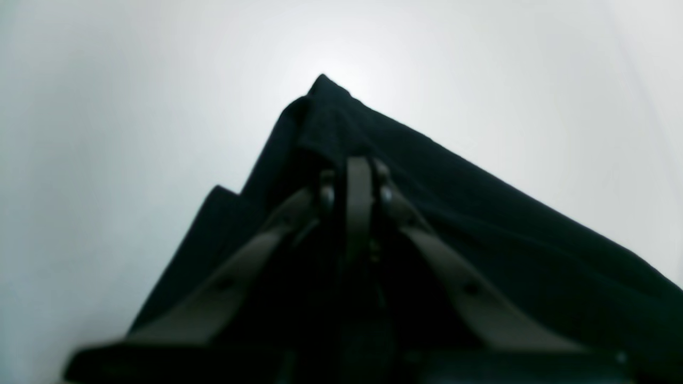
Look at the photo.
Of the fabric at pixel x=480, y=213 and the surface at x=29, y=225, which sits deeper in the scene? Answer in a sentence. Of the fabric at pixel x=480, y=213 and the surface at x=29, y=225, the one with the larger depth is the fabric at pixel x=480, y=213.
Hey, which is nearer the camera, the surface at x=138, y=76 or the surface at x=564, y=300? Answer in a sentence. Of the surface at x=138, y=76 and the surface at x=564, y=300, the lower depth value goes to the surface at x=138, y=76.
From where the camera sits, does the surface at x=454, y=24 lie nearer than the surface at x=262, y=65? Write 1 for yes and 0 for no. 0
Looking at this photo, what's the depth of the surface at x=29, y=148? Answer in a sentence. In camera coordinates, the surface at x=29, y=148 has a depth of 4.5 inches.
